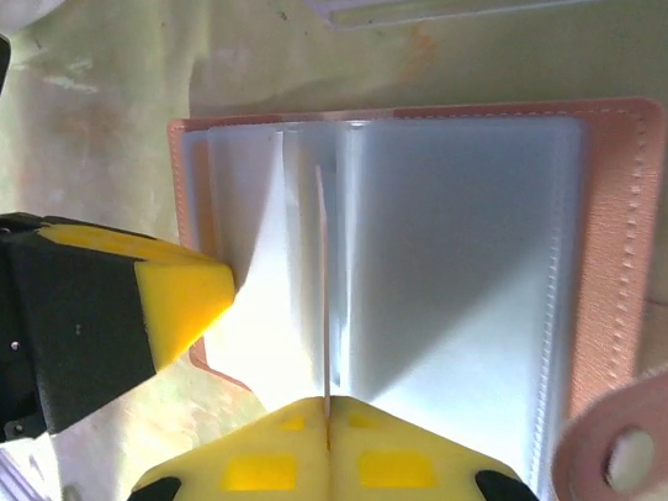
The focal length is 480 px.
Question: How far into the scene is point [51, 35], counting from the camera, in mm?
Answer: Maybe 246 mm.

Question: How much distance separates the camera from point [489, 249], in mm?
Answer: About 117 mm.

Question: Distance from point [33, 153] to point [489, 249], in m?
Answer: approx 0.292 m

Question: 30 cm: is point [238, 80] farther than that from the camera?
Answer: No

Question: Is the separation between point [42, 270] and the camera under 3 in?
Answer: No

